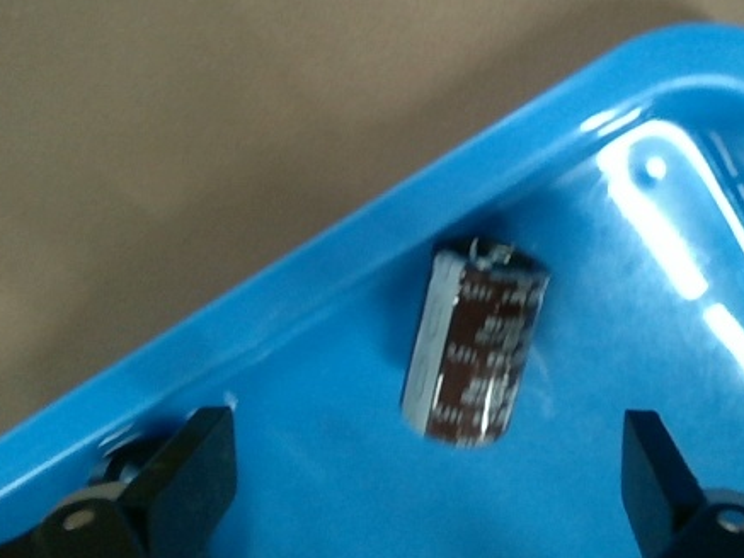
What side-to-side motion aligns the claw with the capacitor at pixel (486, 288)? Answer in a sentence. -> To line the gripper up with the capacitor at pixel (486, 288), it needs to move 0.6 in to the right.
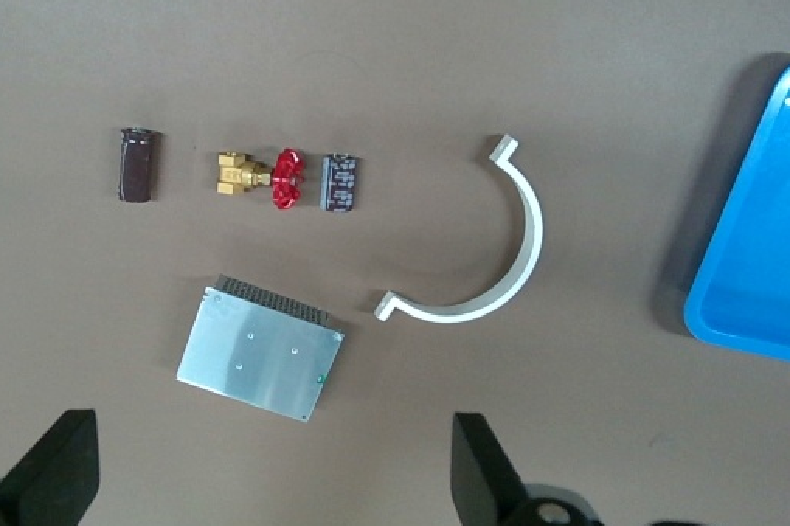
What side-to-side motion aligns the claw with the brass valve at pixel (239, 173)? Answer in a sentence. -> To line the gripper up with the brass valve at pixel (239, 173), it needs to move 2.1 in to the left.
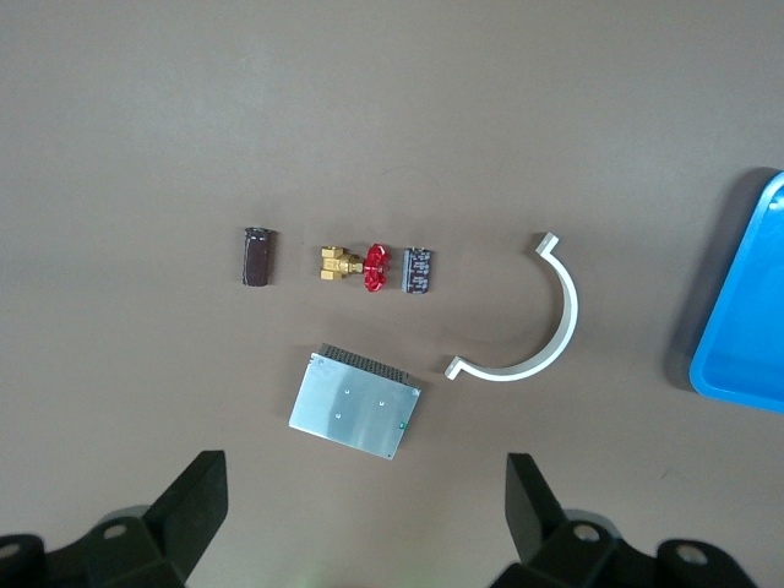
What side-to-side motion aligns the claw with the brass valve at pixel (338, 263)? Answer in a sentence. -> To line the gripper up with the brass valve at pixel (338, 263), it needs to move 2.1 in to the left.
